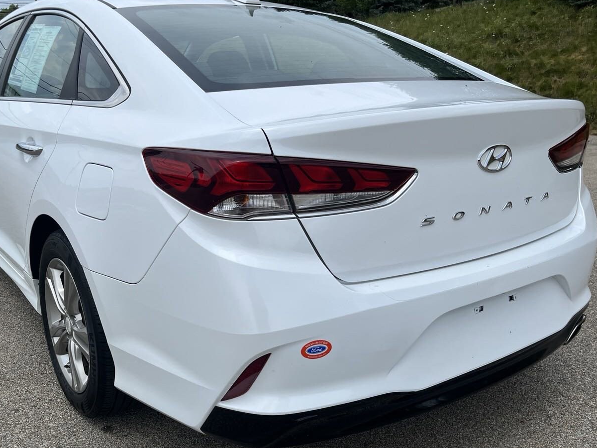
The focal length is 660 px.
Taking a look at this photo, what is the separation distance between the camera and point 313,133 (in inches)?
65.8

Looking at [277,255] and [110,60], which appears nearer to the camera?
[277,255]

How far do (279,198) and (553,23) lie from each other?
52.3ft

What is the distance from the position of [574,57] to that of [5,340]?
1340cm

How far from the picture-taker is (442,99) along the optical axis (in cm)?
198

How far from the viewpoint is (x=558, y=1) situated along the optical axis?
17.5 meters

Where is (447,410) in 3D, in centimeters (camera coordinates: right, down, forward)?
(57, 71, 253)

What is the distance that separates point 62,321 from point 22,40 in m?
1.49

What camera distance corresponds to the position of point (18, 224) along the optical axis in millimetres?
2747

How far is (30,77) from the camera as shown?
9.59 ft

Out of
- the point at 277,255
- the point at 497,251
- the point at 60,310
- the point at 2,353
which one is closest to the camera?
the point at 277,255

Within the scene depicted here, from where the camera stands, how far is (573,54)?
1398 centimetres

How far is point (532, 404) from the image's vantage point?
2582 mm

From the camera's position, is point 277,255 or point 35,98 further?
point 35,98

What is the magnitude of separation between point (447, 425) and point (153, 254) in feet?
4.28

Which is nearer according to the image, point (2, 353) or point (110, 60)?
point (110, 60)

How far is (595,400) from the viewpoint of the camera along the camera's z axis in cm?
263

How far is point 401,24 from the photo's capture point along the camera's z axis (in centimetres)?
2078

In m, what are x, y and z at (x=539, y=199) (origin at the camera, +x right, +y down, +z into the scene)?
(0.76, -0.08, 2.13)

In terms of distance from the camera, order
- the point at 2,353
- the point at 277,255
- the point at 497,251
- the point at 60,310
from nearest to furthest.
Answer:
the point at 277,255
the point at 497,251
the point at 60,310
the point at 2,353

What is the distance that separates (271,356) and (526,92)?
1.46 m

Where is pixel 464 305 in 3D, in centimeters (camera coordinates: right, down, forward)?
(47, 23, 189)

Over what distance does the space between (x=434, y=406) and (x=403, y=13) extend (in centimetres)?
2365
